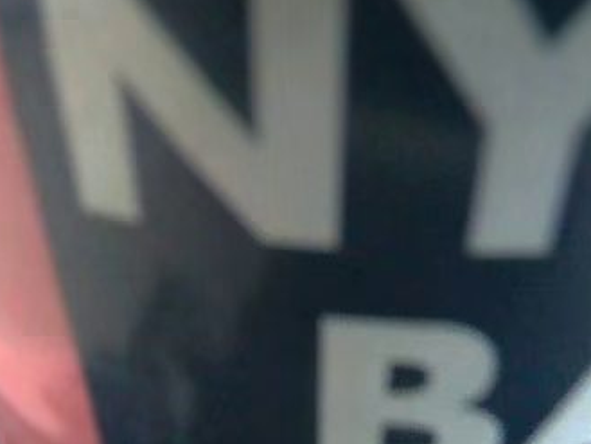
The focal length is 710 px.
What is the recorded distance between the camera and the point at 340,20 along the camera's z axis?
0.131ft

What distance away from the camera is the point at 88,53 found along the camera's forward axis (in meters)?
0.043

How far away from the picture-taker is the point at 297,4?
0.040m

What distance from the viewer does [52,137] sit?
0.151ft

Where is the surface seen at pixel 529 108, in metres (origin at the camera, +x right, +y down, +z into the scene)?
(0.014, -0.007, 0.042)

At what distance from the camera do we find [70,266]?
1.98 inches

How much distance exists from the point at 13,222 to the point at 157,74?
0.055 feet

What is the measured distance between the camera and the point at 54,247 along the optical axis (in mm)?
50

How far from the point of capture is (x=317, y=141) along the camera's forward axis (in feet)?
0.142

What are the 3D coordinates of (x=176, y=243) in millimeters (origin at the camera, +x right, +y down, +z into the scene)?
(-8, 1, 47)

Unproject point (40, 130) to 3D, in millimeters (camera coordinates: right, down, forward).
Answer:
(-17, -6, 46)

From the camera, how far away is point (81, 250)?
0.162 feet

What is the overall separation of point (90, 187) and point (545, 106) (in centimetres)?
2.9

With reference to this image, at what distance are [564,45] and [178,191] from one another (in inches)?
0.98

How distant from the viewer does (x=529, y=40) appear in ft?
0.134
